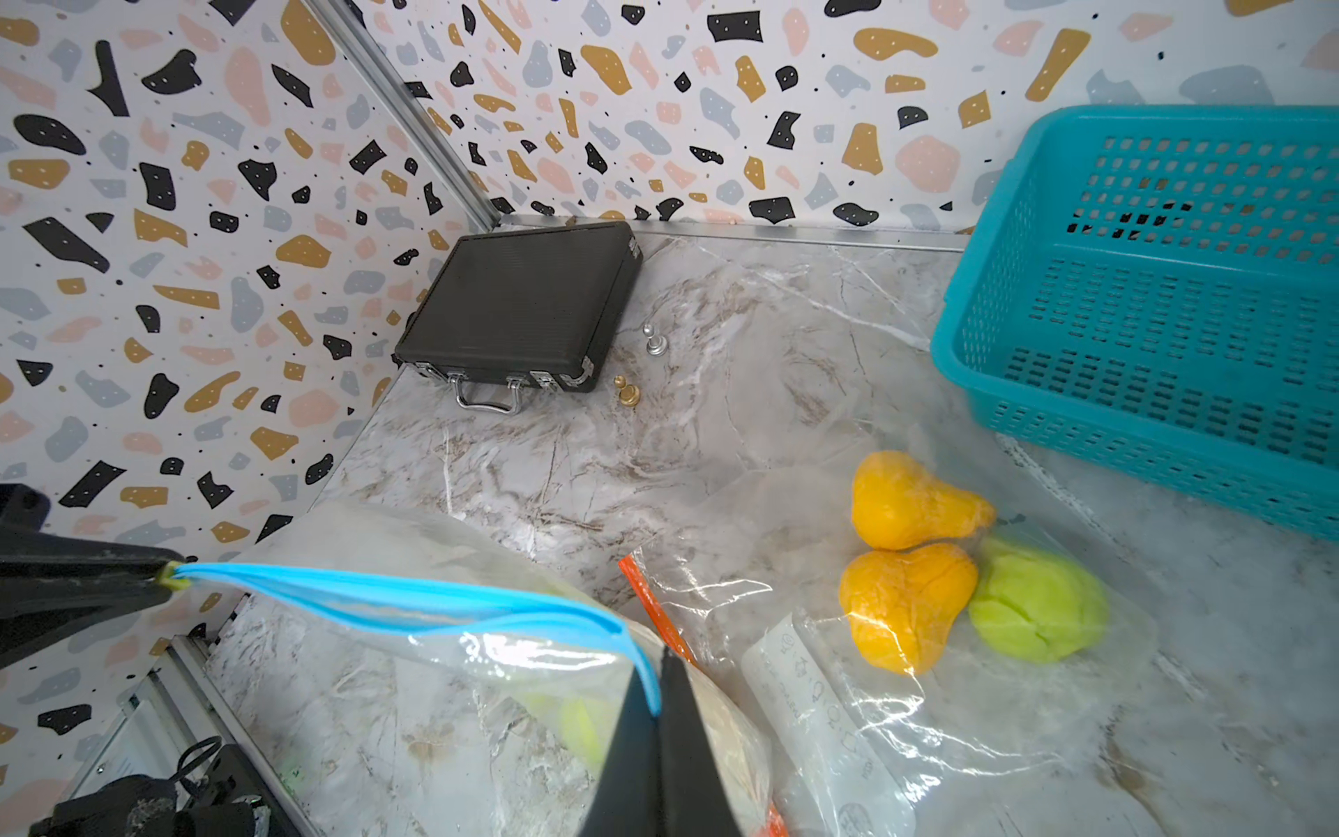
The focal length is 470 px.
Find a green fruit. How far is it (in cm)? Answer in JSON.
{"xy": [1035, 608], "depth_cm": 27.3}
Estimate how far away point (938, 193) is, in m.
0.480
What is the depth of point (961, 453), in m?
0.385
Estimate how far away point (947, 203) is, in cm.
48.2
